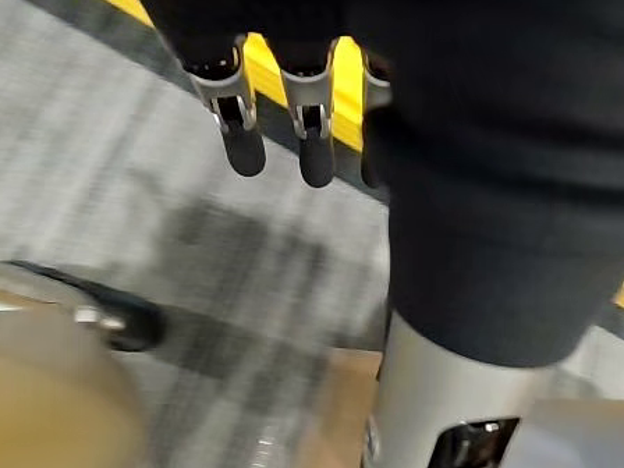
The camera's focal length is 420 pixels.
The photo places pixel (x=70, y=229) at a depth of 0.535 metres.
Pixel (x=369, y=265) and pixel (x=70, y=229) sit about 0.372 metres from each other.
The direct distance between pixel (x=20, y=49) and pixel (x=151, y=52) works out to 0.143 metres.
From the lens, pixel (x=403, y=351) is about 0.082 metres away.
